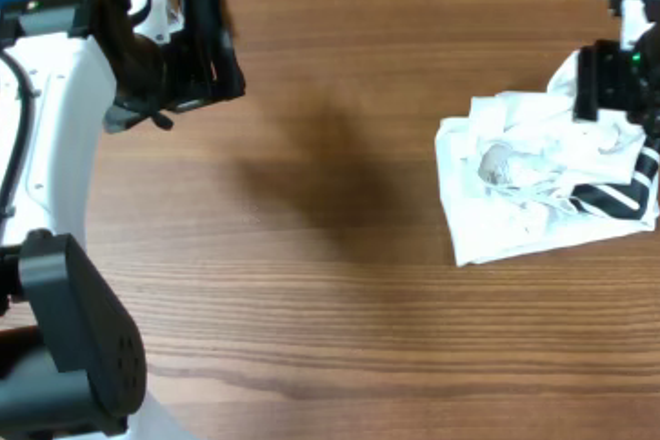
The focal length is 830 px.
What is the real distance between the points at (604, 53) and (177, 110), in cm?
38.9
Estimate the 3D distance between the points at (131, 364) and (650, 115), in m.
0.464
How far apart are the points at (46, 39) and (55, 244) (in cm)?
18.6
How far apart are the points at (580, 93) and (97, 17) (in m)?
0.396
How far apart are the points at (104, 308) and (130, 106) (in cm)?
33.7
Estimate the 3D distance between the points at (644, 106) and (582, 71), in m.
0.065
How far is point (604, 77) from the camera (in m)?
0.721
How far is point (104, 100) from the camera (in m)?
0.577
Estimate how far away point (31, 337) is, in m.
0.479
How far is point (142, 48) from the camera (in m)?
0.685
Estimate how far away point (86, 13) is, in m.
0.571
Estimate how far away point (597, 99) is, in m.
0.714
